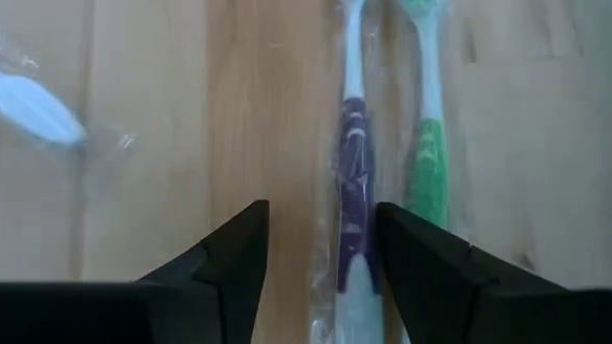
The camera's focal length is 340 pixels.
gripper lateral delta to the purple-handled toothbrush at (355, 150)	0.010 meters to the right
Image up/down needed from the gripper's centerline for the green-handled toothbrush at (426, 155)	up
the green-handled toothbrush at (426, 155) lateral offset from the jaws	0.033 meters to the right
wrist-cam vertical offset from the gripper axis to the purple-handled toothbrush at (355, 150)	0.019 meters up
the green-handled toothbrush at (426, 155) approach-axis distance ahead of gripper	0.007 meters
